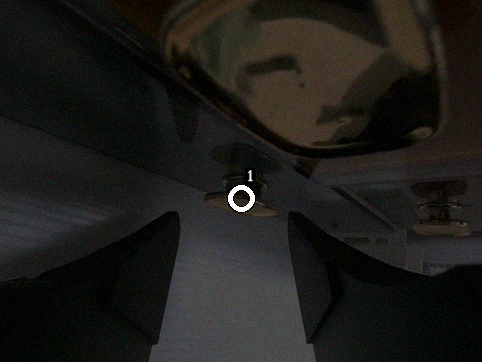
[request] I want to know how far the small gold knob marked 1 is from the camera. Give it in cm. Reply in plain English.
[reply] It's 13.2 cm away.
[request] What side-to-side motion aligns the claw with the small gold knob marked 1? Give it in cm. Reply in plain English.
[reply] That's 0.5 cm right.
